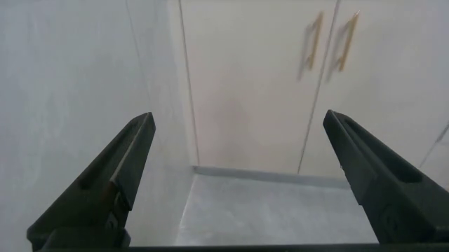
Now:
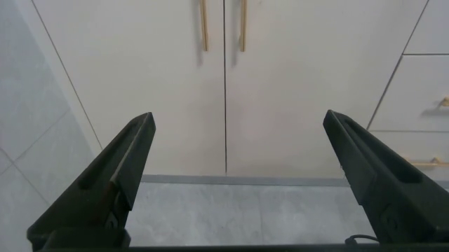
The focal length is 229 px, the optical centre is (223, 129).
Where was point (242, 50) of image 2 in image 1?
[339, 71]
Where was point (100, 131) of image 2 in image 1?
[202, 129]
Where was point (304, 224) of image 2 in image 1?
[366, 219]
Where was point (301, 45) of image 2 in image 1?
[387, 67]
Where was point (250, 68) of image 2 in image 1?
[341, 84]
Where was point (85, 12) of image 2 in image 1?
[221, 37]
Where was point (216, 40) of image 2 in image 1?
[318, 61]
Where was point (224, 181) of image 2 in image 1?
[290, 179]
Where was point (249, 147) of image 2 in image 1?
[324, 149]
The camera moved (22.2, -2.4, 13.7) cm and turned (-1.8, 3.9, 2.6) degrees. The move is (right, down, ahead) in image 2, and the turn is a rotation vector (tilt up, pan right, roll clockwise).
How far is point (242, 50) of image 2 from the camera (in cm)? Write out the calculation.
Same point in image 1: (339, 71)
Lens distortion: small
With the camera's turn undone = (339, 71) rotated by (1.8, -3.9, -2.6) degrees = (318, 60)
Disparity in x = 318 − 242 = 76 px
Pixels from centre = 318 − 223 = 95 px
Depth = (focal length × move right − pixels from centre × move ahead) ÷ disparity = (229 × 22.2 − 95 × 13.7) ÷ 76 = (5083.8 − 1301.5) ÷ 76 = 3782.3 ÷ 76 = 49.8 cm
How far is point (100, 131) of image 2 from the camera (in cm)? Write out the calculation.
Same point in image 1: (202, 129)
Lens distortion: small
With the camera's turn undone = (202, 129) rotated by (1.8, -3.9, -2.6) degrees = (186, 123)
Disparity in x = 186 − 100 = 86 px
Pixels from centre = 186 − 223 = -37 px
Depth = (focal length × move right − pixels from centre × move ahead) ÷ disparity = (229 × 22.2 − (-37) × 13.7) ÷ 86 = (5083.8 − (-506.9)) ÷ 86 = 5590.7 ÷ 86 = 65.0 cm
